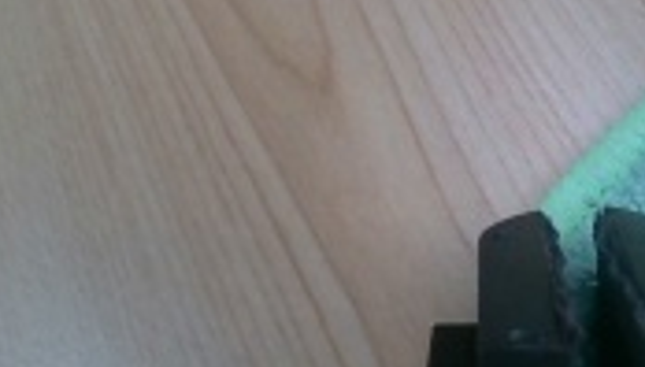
- the point at (450, 164) z-depth: 5.0 inches
- depth reading for the point at (505, 16): 5.4 inches
- the point at (209, 291) camera distance: 5.0 inches
- camera-to-point at (290, 124) distance: 5.4 inches
- distance between the point at (505, 16) and the point at (209, 291): 2.6 inches
- viewer distance to the point at (305, 279): 4.9 inches
- more remote of the point at (183, 94) and the point at (598, 268): the point at (183, 94)
